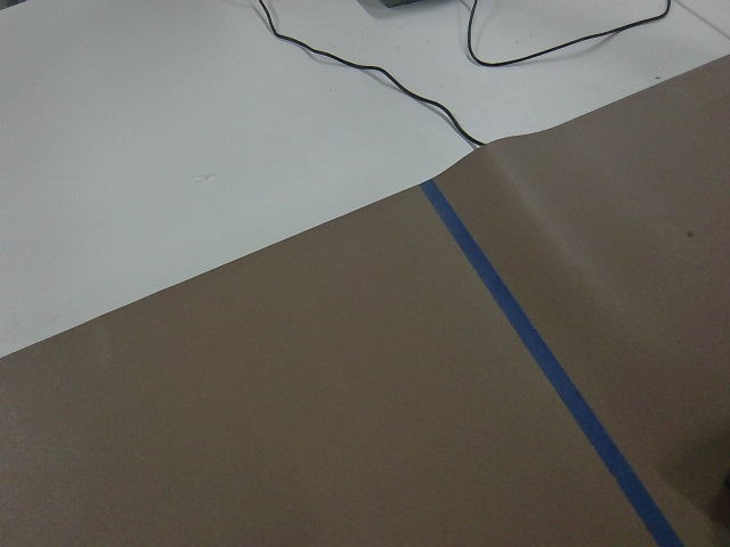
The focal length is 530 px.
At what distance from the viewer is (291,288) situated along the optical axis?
0.337 meters

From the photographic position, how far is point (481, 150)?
1.211 feet

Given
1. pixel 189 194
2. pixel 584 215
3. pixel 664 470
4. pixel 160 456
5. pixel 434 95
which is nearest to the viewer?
pixel 664 470

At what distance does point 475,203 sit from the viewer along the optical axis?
0.353m

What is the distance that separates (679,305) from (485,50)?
0.404 metres

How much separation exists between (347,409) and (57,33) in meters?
0.721

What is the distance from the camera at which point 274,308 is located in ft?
1.088

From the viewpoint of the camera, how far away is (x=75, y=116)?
2.036ft

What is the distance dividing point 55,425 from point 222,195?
0.911 feet

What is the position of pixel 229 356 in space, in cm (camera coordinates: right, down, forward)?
(-8.2, 4.8, 31.9)

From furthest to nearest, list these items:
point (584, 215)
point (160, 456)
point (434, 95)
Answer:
point (434, 95), point (584, 215), point (160, 456)

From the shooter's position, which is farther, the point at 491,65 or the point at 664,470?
the point at 491,65

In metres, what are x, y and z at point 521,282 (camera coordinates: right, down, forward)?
(0.094, 0.003, 0.319)

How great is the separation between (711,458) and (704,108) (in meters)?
0.246

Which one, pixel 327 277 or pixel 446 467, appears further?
pixel 327 277

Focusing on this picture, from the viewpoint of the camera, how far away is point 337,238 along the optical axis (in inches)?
13.89

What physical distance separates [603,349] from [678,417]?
0.157 ft

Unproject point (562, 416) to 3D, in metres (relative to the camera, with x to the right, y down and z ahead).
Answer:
(0.103, 0.073, 0.276)

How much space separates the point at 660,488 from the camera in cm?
25.3

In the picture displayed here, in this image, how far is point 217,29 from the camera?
684 mm

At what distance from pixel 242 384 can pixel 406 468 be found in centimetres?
10.6

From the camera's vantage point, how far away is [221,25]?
2.255ft

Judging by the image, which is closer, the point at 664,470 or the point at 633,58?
the point at 664,470
